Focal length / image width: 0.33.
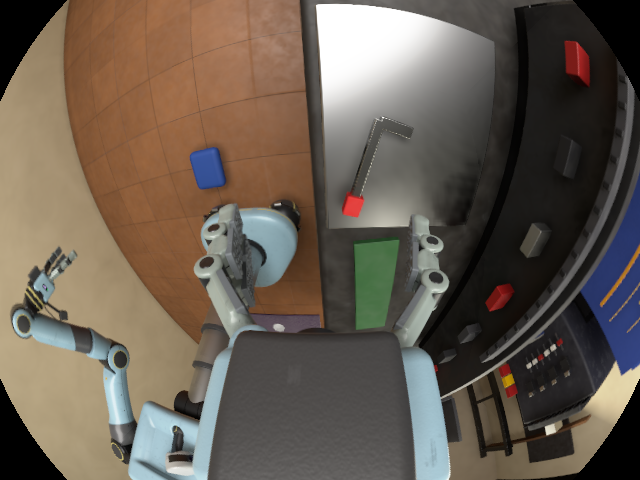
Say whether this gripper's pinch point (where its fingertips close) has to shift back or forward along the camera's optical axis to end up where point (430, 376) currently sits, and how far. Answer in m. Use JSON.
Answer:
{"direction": "back", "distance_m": 0.103}

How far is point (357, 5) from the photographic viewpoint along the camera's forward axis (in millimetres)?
132

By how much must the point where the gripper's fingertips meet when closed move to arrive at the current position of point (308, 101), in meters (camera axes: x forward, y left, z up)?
(0.082, 0.019, 0.167)

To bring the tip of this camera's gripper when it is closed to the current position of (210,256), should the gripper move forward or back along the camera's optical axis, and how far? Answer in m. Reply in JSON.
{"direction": "back", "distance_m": 0.055}

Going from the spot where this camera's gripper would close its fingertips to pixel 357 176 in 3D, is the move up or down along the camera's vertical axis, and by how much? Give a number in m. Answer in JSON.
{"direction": "up", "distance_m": 0.074}

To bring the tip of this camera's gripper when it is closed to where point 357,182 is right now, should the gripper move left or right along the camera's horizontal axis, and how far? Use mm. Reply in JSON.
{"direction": "right", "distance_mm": 46}

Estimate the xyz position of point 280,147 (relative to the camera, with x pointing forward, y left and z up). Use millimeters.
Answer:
(926, 189, 442)

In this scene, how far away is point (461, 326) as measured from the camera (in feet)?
1.231

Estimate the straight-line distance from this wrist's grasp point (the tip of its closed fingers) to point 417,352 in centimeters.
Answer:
10.7

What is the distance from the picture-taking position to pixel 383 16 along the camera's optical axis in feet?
0.455

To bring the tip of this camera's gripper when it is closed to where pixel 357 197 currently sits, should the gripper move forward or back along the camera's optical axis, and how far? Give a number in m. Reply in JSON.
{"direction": "forward", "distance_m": 0.136}

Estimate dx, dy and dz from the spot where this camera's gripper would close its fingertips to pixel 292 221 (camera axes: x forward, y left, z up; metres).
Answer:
(0.848, 0.135, 0.079)

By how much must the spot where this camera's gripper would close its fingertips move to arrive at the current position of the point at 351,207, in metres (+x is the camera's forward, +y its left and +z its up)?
(0.141, -0.040, 0.036)

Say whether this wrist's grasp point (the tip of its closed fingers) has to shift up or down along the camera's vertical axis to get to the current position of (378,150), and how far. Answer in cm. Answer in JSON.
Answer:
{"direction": "up", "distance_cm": 10.9}

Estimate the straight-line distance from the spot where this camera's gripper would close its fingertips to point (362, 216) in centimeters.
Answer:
18.3

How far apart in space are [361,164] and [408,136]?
2.87 inches

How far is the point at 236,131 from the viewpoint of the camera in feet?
2.839

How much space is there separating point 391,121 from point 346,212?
5.45 inches

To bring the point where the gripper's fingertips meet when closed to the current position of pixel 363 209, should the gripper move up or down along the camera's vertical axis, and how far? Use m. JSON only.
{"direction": "up", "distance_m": 0.036}
